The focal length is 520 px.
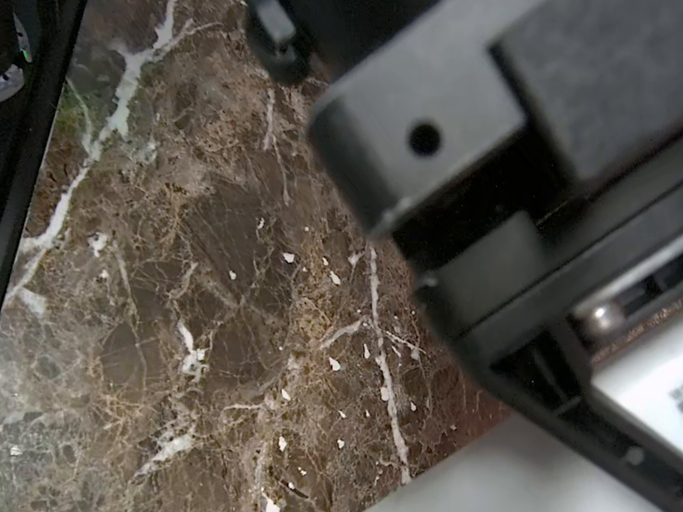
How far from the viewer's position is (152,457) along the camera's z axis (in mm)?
269

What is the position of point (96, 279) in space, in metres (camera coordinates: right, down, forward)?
(-0.123, 0.015, 0.301)

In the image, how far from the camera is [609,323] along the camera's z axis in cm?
6.7

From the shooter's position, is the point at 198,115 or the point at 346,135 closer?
the point at 346,135

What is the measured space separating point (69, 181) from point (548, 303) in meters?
0.308

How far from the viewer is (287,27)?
0.333 feet

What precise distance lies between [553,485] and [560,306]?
0.139ft

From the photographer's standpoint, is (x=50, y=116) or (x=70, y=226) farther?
(x=50, y=116)

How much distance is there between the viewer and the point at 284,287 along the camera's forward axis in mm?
333

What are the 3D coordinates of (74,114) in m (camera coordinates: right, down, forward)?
(-0.142, -0.069, 0.340)

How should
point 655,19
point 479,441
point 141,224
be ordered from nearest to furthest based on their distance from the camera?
point 655,19
point 479,441
point 141,224

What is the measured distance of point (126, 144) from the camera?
0.342 metres

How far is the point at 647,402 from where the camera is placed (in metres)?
0.083

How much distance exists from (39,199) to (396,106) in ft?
0.998

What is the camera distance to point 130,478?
0.861 ft

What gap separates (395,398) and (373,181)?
0.945 feet

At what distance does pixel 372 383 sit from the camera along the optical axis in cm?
32.2

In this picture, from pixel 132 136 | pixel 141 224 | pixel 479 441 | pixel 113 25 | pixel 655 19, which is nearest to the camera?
pixel 655 19

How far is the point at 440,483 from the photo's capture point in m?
0.098

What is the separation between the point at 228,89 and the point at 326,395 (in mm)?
201

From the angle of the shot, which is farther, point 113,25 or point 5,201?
point 113,25

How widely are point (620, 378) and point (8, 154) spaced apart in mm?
317

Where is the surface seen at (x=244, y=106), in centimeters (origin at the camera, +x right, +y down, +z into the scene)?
(-5.8, -8.8, 38.2)
